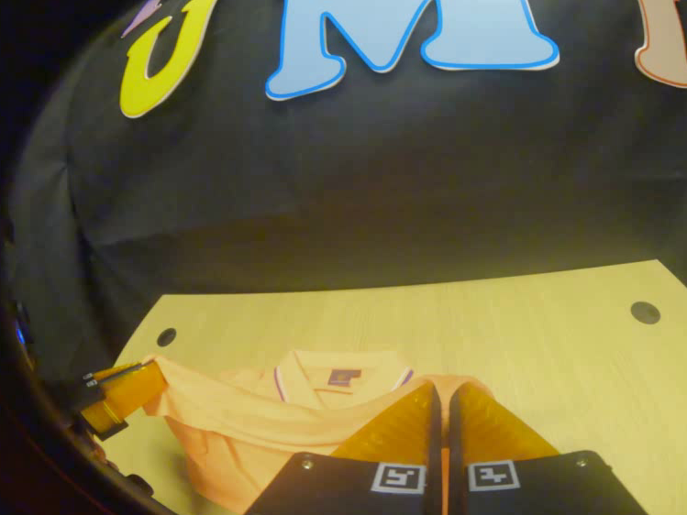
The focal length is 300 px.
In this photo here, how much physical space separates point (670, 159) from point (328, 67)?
1.698 ft

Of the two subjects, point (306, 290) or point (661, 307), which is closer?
point (661, 307)

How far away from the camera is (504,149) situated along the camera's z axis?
0.960ft

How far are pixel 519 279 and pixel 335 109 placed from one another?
393 millimetres

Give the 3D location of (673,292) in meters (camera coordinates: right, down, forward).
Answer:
(0.518, 0.066, 0.240)

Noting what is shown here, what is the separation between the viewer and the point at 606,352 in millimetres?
230

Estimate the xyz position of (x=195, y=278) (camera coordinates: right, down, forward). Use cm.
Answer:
(-31.3, 4.4, 55.2)

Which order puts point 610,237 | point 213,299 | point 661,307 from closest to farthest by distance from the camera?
point 661,307
point 610,237
point 213,299

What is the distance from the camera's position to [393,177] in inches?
13.85

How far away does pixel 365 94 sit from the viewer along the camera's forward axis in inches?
11.63

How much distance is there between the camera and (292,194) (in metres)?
0.398

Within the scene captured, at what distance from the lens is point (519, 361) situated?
27.5 cm

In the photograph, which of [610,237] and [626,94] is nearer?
[626,94]

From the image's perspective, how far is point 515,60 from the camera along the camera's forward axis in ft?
0.713

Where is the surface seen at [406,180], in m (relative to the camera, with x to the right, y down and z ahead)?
(0.075, -0.111, 0.351)

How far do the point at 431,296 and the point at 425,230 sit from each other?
0.117 meters

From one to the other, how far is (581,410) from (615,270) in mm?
320

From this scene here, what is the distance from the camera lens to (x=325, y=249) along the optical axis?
0.447m

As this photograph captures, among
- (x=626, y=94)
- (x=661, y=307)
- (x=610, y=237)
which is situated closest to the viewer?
(x=626, y=94)

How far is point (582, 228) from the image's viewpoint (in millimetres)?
328

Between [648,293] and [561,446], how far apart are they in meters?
0.331

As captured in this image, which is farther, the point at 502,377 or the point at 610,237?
the point at 610,237

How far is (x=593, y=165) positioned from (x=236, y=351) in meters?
0.600
